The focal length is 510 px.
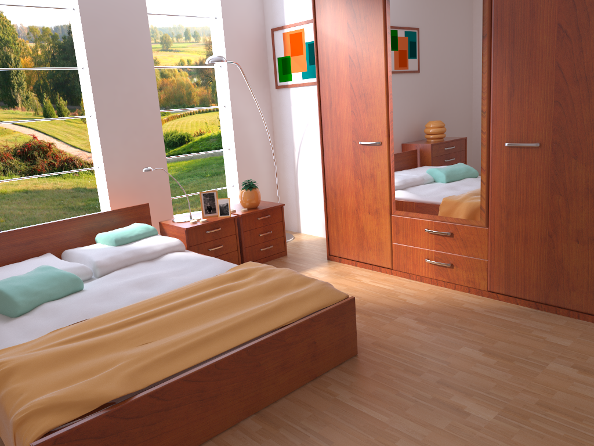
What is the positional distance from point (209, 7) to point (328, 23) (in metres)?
1.41

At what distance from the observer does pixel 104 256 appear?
3078 millimetres

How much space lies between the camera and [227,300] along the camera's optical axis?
7.81 ft

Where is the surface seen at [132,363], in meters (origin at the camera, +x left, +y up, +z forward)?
(0.60, -0.51, 1.86)

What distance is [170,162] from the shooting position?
6158 millimetres

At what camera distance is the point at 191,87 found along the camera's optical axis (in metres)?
6.11

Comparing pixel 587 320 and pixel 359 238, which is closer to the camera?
pixel 587 320

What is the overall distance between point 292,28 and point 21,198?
3291 millimetres

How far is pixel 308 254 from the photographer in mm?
4159

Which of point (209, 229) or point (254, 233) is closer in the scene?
point (209, 229)

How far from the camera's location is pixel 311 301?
2359mm

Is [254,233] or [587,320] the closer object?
[587,320]

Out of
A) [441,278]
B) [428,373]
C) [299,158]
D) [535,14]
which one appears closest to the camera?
[428,373]

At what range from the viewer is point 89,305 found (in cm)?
251

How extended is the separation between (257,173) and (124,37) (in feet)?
5.31

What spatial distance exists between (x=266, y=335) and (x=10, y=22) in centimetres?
468

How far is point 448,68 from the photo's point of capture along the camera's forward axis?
2.92 m

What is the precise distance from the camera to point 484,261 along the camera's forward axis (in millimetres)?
3020

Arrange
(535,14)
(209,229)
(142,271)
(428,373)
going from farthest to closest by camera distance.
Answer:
1. (209,229)
2. (142,271)
3. (535,14)
4. (428,373)

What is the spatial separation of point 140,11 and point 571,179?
314 centimetres

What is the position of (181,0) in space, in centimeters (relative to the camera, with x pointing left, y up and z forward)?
(132, 254, 589)

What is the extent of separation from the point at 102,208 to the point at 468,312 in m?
2.75

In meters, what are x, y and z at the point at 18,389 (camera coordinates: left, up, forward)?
(0.95, -0.57, 1.76)
